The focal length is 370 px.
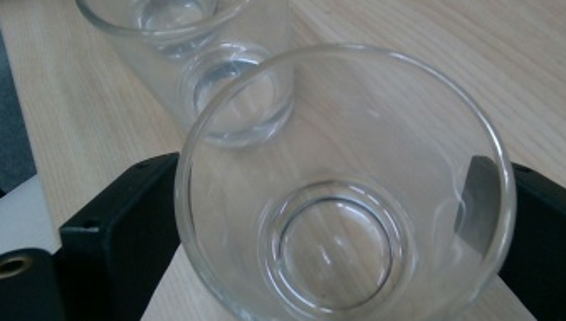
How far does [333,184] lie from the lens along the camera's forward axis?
0.151 meters

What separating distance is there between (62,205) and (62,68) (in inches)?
3.76

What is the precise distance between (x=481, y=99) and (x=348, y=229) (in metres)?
0.098

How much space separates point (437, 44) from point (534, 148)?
0.244 feet

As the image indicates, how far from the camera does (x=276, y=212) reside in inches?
5.87

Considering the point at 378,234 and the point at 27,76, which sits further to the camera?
the point at 27,76

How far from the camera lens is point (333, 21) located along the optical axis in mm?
217

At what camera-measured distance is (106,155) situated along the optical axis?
19.2 centimetres

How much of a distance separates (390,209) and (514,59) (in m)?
0.119

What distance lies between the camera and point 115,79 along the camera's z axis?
21.7 centimetres

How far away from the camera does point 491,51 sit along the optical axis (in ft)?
0.632

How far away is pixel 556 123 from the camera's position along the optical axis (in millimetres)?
169

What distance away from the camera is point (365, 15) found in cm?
21.6

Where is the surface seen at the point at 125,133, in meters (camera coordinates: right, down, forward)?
(-0.085, -0.014, 0.197)

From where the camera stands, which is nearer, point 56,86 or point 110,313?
point 110,313

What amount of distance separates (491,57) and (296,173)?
0.130 meters

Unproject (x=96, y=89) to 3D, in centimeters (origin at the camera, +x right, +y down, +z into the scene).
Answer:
(-10.9, -4.1, 21.5)

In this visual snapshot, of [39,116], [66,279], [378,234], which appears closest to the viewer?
[66,279]

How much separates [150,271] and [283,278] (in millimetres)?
73

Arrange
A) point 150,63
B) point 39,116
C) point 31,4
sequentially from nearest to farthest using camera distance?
point 150,63 → point 39,116 → point 31,4

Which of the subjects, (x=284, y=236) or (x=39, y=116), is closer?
(x=284, y=236)

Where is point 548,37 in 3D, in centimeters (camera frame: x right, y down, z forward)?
(14.3, -6.6, 19.2)

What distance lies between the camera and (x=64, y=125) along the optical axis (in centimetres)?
20.5
